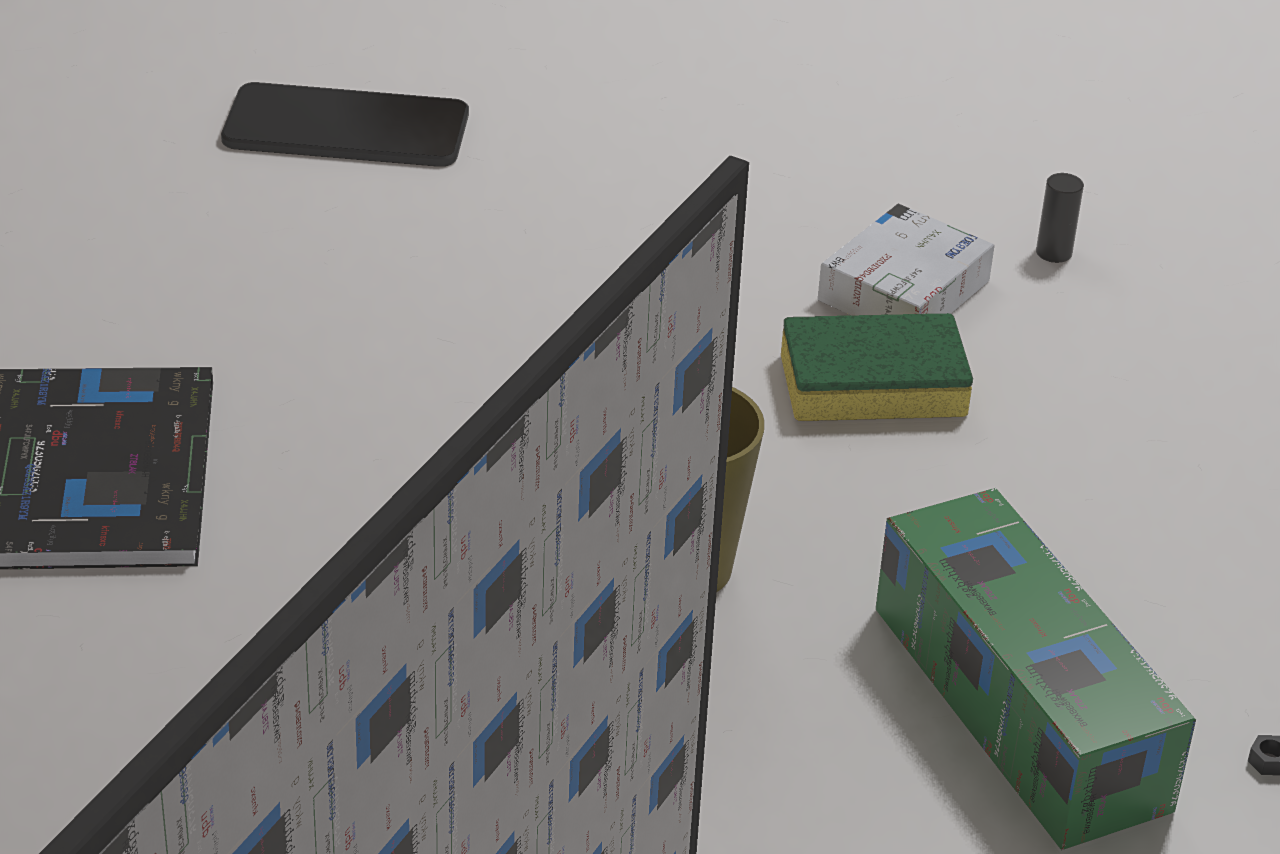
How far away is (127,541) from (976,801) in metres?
0.48

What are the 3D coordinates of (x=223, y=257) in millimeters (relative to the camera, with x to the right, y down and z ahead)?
(-264, -108, 1747)

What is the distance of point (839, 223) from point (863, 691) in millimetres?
442

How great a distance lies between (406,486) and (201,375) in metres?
0.83

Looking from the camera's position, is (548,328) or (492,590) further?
(548,328)

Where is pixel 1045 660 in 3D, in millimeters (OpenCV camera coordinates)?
(204, 117, 1384)

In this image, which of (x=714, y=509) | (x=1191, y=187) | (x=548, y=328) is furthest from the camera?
(x=1191, y=187)

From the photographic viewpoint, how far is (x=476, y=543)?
86.0cm

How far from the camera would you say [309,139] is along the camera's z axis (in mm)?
1844

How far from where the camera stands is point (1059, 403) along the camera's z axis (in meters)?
1.66

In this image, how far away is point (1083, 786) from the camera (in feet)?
4.42

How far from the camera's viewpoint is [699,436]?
101.1cm

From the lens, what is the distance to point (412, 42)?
1.96m

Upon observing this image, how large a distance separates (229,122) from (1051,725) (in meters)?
0.78

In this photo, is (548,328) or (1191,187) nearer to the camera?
(548,328)

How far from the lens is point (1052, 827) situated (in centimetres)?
137.5

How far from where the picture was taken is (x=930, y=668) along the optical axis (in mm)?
1462
